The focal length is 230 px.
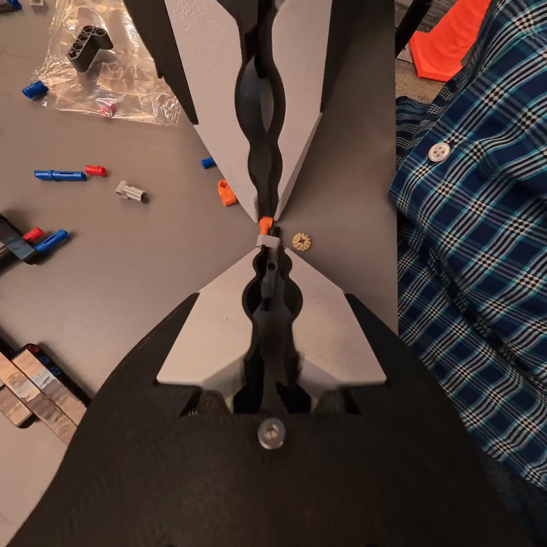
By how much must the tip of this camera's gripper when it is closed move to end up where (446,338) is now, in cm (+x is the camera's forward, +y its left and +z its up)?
(2.0, -13.0, -6.4)

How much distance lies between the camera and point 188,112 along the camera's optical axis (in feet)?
0.33

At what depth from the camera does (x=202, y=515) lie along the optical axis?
0.04m

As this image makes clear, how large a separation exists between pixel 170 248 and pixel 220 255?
0.03 meters

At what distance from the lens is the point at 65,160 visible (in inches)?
5.59

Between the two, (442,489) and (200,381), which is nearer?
(442,489)

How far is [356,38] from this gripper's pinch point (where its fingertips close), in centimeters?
22.5

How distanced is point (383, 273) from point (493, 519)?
0.14 metres

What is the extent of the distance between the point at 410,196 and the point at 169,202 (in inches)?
6.21

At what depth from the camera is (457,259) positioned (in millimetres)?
137

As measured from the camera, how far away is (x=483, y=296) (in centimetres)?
13.5

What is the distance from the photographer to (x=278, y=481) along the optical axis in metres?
0.04

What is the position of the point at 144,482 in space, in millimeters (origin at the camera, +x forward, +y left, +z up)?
(43, 24, -39)

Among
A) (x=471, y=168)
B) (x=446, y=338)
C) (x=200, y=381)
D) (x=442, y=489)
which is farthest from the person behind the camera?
(x=446, y=338)

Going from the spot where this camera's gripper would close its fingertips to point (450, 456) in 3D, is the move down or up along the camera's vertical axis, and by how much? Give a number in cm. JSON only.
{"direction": "down", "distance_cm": 5.4}

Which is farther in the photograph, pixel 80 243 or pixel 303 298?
pixel 80 243

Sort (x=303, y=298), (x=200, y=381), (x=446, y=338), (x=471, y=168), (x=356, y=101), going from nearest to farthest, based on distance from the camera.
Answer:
1. (x=200, y=381)
2. (x=303, y=298)
3. (x=471, y=168)
4. (x=446, y=338)
5. (x=356, y=101)

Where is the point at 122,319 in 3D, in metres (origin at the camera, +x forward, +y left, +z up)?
(0.130, 0.086, -0.026)

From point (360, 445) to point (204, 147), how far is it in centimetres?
18.2

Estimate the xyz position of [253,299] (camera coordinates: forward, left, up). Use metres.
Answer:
(0.104, 0.009, -0.012)

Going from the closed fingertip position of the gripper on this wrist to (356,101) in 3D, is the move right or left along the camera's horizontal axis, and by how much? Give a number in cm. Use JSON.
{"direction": "right", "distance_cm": 7.2}

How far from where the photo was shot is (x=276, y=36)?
0.09m

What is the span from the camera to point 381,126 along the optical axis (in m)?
0.20

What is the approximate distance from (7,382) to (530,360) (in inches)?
10.93

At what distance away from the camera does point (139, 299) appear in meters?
0.13

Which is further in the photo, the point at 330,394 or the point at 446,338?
the point at 446,338
